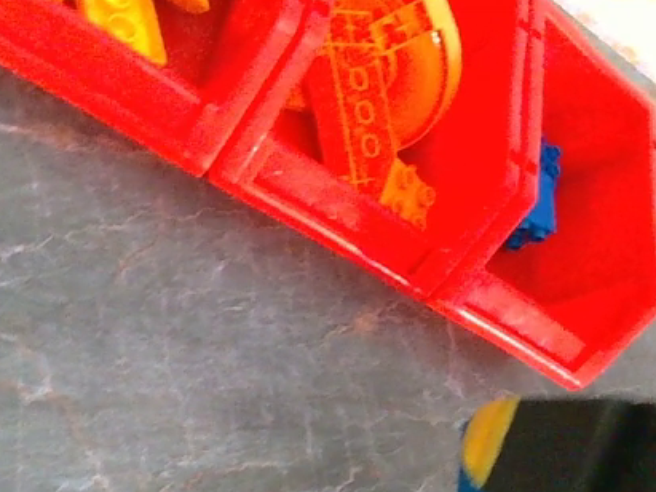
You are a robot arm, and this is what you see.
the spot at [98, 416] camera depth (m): 0.220
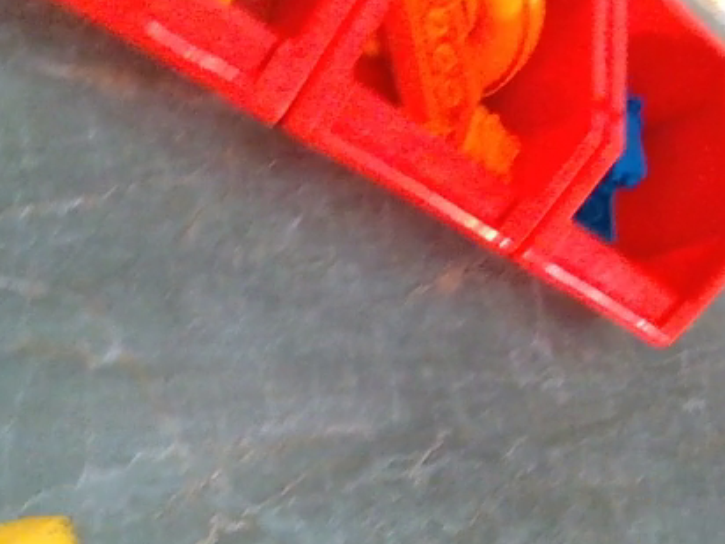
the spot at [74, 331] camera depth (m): 0.227
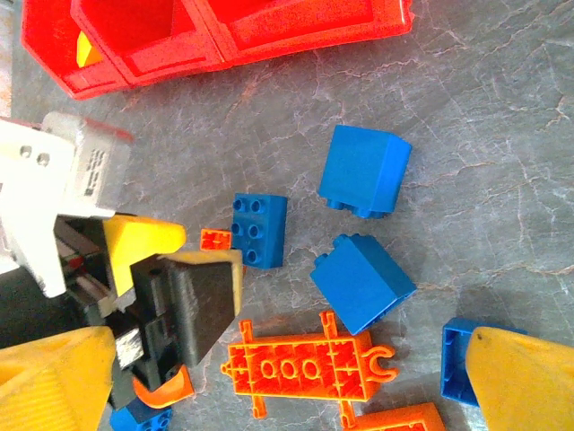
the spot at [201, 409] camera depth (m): 0.283
